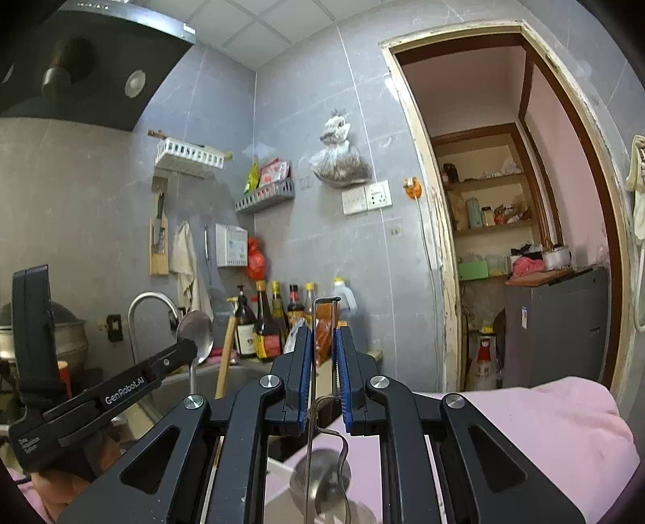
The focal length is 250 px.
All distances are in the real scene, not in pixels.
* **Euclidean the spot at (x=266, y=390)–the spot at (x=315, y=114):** 1089 mm.
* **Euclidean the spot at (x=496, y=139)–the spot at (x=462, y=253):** 1066 mm.
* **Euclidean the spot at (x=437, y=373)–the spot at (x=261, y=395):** 764 mm.
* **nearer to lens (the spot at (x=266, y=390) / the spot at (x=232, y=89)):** The spot at (x=266, y=390).
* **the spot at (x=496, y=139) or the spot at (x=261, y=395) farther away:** The spot at (x=496, y=139).
